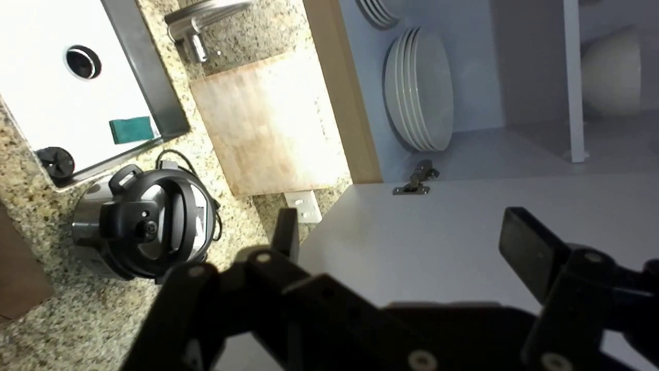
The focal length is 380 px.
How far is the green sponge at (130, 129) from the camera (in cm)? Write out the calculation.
Physical span ~ 10.9 cm
Opposite edges: (111, 132), (150, 126)
Span in the image = sqrt((150 - 111)**2 + (132 - 126)**2) = 39 px
Depth = focal length * physical span / span in the image = 380 * 10.9 / 39 = 106.2 cm
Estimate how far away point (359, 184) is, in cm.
71.3
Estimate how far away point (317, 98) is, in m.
0.979
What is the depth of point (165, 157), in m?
1.028
